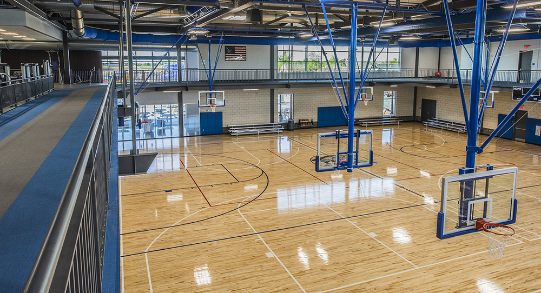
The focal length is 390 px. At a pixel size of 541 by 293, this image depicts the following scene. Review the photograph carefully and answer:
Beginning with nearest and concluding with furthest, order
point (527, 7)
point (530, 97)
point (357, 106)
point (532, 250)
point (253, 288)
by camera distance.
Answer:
point (253, 288)
point (532, 250)
point (527, 7)
point (530, 97)
point (357, 106)

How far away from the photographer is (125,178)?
18500 millimetres

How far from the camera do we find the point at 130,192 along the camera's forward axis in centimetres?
1619

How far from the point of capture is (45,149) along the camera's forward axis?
5.80 meters

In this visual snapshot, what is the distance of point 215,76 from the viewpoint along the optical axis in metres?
29.4

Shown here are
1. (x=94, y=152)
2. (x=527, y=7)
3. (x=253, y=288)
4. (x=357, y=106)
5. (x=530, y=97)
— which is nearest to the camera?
(x=94, y=152)

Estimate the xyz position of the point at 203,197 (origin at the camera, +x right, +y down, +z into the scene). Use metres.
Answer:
(-2.67, 2.02, 15.63)

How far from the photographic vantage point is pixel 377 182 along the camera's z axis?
17594mm

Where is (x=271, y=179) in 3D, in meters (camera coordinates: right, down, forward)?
(0.06, 1.51, 18.05)

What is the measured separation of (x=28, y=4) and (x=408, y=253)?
1453 centimetres

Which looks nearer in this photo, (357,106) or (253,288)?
(253,288)

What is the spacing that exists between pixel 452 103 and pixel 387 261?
25189 millimetres

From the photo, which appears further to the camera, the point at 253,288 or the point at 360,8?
the point at 360,8

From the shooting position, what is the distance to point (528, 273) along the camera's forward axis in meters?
9.85

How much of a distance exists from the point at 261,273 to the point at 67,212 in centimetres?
918

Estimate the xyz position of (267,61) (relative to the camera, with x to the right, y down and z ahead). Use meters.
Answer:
(-0.24, -6.75, 31.02)

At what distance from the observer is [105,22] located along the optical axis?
2295 centimetres

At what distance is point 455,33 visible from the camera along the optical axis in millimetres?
24641

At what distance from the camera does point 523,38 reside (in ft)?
77.6

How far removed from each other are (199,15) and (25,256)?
60.1 feet

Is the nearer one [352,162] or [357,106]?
[352,162]

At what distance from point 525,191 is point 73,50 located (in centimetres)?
2603

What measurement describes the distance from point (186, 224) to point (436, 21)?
13832mm
